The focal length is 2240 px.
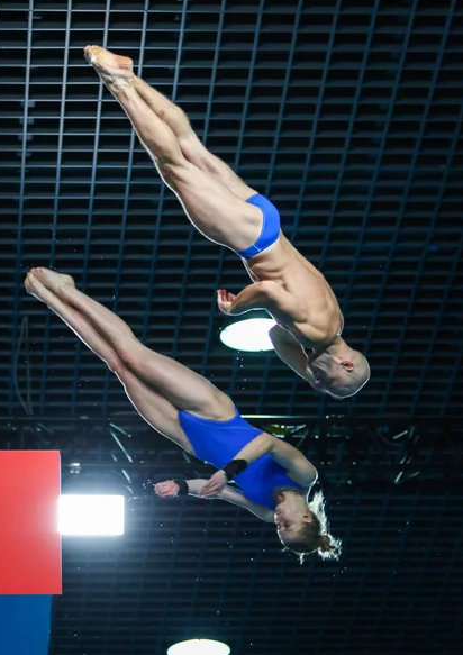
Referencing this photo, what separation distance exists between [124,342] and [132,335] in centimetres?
15

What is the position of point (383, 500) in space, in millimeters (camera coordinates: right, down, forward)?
(1209, 1374, 17791)

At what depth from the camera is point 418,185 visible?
14.2 meters

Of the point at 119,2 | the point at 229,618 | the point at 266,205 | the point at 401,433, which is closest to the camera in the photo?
the point at 266,205

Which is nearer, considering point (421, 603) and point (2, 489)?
point (2, 489)

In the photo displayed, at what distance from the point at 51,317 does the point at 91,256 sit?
77 centimetres

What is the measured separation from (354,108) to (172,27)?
137 centimetres

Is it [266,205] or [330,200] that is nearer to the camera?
[266,205]

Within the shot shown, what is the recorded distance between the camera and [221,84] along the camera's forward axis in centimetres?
1317

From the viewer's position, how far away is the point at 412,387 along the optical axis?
53.5 feet

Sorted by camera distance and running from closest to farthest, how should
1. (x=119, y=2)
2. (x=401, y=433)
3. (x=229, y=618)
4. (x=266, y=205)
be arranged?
(x=266, y=205) < (x=119, y=2) < (x=401, y=433) < (x=229, y=618)

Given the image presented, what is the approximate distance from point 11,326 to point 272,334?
407cm

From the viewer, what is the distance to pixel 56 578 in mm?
10624

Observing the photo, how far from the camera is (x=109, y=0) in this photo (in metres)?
12.4

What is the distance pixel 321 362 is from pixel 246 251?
0.75 metres

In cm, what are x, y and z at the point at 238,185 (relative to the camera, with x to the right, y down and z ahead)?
(3, -66, 1043)

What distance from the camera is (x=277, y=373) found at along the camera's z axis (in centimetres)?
1604

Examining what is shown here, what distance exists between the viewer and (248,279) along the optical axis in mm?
14995

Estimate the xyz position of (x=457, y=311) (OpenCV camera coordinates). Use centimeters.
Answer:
(156, -11, 1544)

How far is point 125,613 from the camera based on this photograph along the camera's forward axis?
18.7 metres

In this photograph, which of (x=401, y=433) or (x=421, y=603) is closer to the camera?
(x=401, y=433)

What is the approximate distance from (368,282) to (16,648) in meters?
5.49

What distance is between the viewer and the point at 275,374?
1605 centimetres
